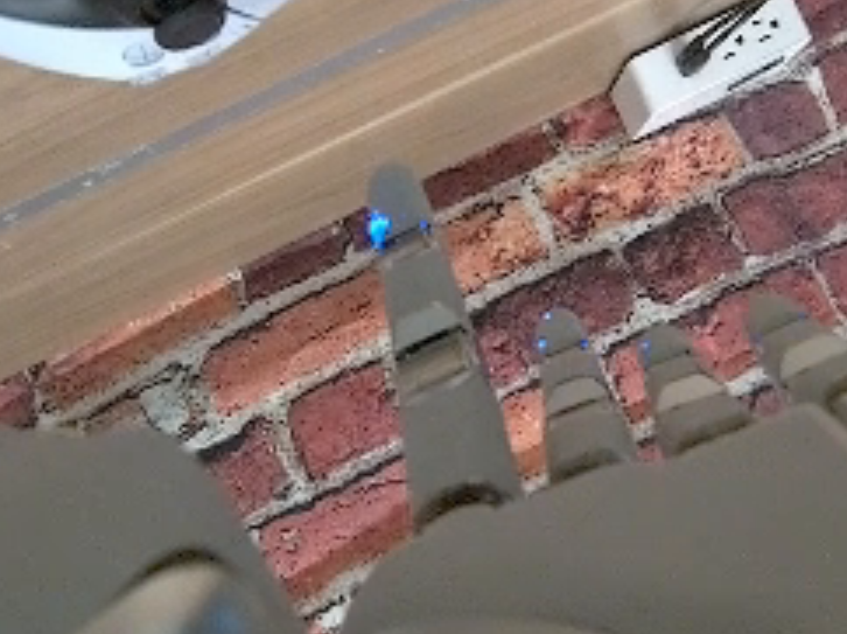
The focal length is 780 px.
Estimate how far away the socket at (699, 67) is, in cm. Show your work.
True span ≈ 14.3 cm
Edge pixels: (620, 107), (798, 18)
Apparent span = √((798 - 620)² + (107 - 18)²) = 199 px
Distance from the camera = focal length · true span / apparent span = 780 · 14.3 / 199 = 56.1 cm
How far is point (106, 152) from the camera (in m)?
0.348
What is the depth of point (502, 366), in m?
0.580
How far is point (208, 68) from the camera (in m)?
0.322
